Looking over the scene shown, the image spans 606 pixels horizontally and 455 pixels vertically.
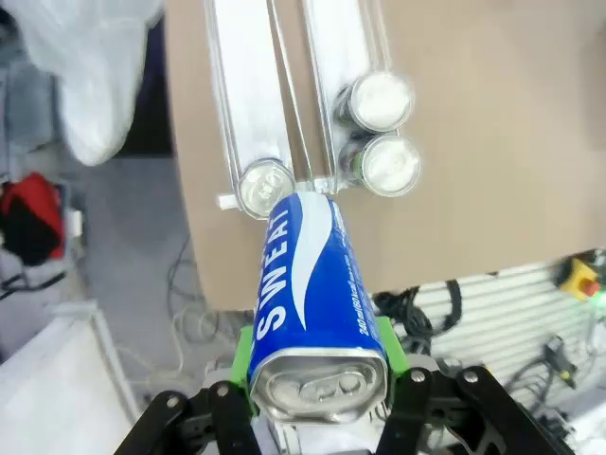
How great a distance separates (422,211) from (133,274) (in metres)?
1.351

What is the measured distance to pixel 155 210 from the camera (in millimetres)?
1334

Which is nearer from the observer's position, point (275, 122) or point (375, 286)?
point (275, 122)

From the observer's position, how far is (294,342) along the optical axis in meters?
0.106

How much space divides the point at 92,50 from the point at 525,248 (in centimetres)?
106.2

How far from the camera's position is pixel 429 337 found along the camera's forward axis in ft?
2.102

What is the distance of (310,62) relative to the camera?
0.390 meters

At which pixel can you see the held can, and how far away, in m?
(312,275), 0.134 m

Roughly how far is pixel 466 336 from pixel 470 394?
26.17 inches

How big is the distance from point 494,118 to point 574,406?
0.985m

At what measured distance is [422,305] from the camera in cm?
64.5

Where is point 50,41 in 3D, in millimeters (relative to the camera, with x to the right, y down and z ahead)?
(-698, -548, 605)

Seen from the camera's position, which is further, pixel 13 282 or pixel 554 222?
pixel 13 282

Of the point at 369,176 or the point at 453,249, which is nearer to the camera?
the point at 369,176

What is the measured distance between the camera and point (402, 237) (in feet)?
1.514

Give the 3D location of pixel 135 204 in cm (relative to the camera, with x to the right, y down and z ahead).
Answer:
(-74.2, -17.4, 132.3)

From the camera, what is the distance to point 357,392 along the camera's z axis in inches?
4.35

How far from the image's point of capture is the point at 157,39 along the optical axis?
709mm
